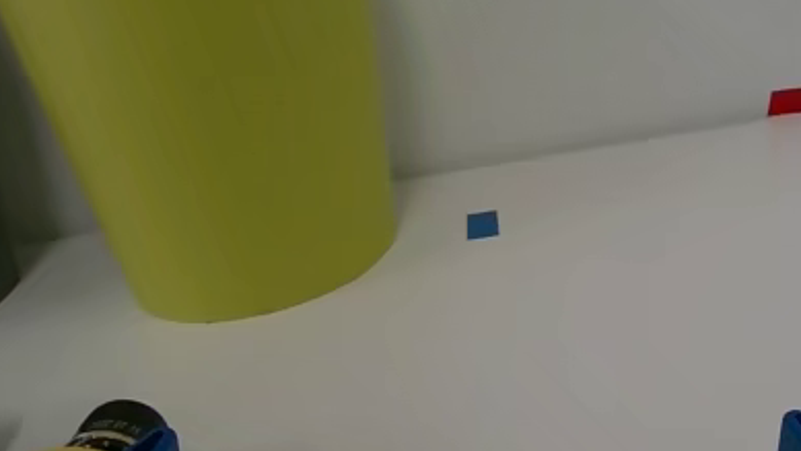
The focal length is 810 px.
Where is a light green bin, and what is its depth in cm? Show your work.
Pixel: (206, 89)
Edges: (35, 94), (377, 58)
Apparent size = √((377 - 35)² + (94 - 58)²) = 344 px
Physical size ≈ 17.2 cm
Distance = focal length × physical size / apparent size = 810 × 17.2 / 344 = 40.5 cm
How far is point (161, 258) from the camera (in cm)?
41.3
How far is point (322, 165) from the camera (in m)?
0.42
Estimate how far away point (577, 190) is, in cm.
51.9
